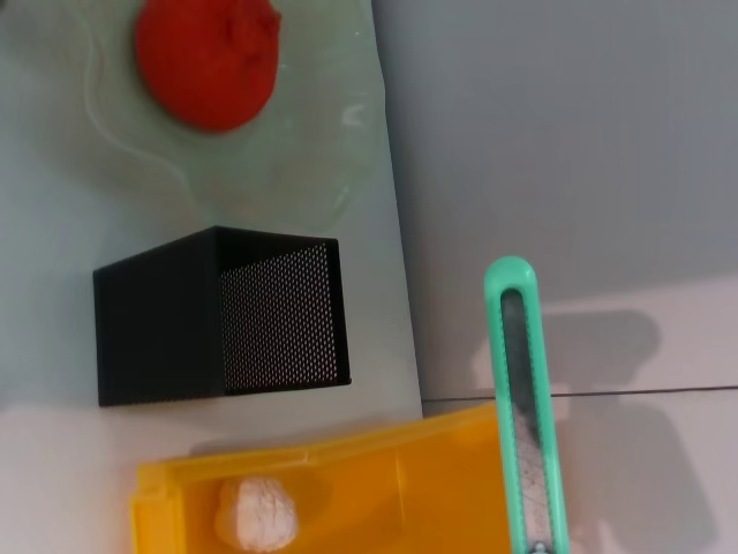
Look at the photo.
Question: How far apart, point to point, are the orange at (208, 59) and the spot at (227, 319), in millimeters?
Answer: I get 141 millimeters.

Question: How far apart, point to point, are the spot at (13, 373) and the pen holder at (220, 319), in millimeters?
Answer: I get 116 millimeters.

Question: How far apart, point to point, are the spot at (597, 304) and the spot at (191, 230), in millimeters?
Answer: I get 256 millimeters.

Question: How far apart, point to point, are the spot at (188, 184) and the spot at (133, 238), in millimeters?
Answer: I get 49 millimeters.

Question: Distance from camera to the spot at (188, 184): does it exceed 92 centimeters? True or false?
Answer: False

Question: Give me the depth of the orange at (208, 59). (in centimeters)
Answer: Roughly 37.3 centimeters.

